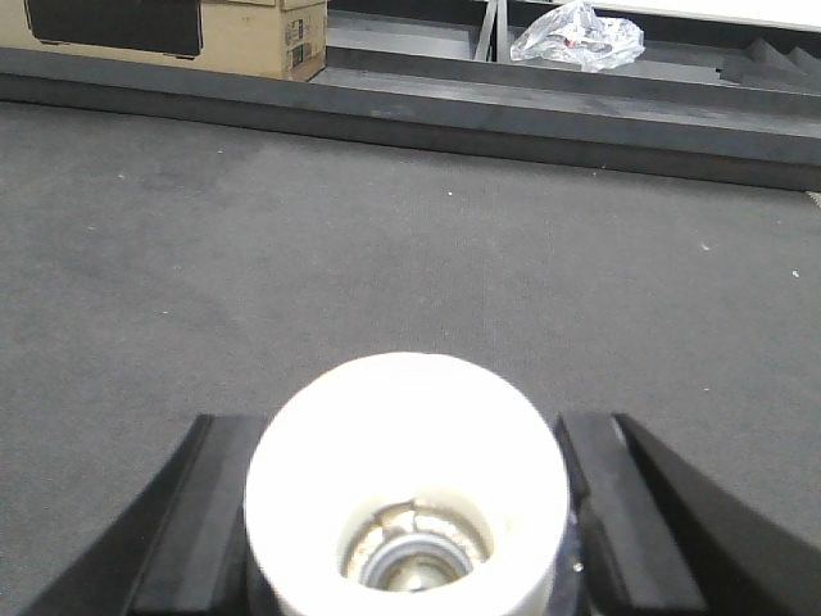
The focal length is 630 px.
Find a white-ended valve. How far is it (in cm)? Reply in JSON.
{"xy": [386, 411], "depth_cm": 11.2}
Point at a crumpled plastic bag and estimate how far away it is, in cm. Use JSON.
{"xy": [577, 34], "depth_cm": 146.7}
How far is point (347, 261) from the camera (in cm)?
68.8
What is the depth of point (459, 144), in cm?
90.0
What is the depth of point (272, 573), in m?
0.081
